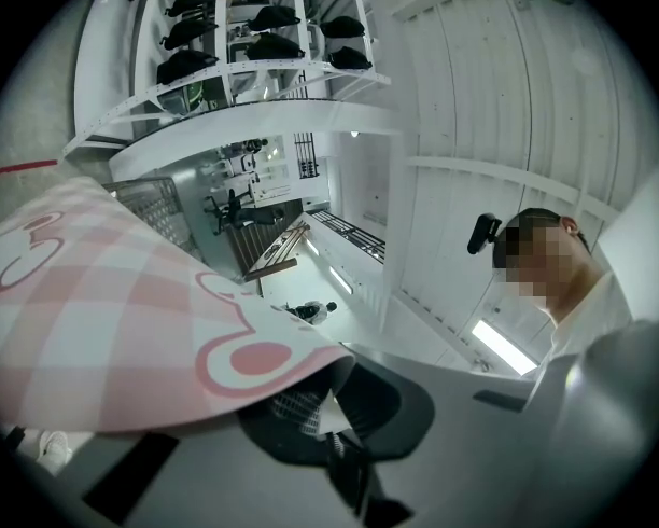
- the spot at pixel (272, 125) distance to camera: 100.0 cm
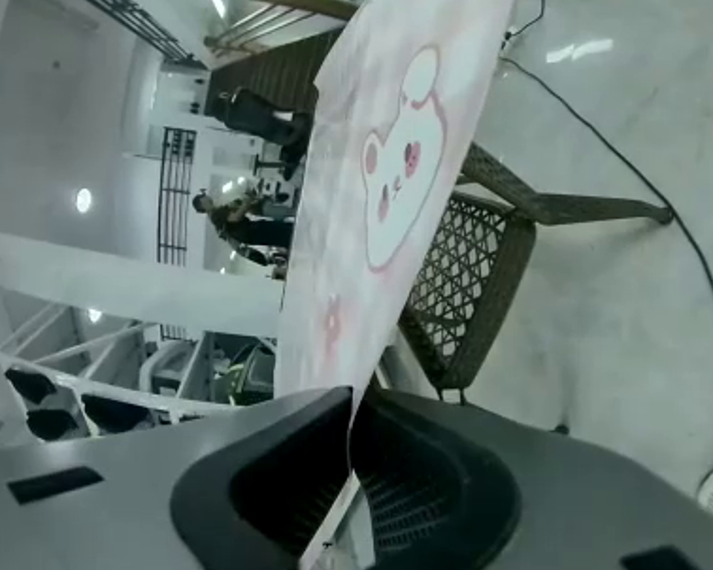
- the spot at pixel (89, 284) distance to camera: 107.1 cm
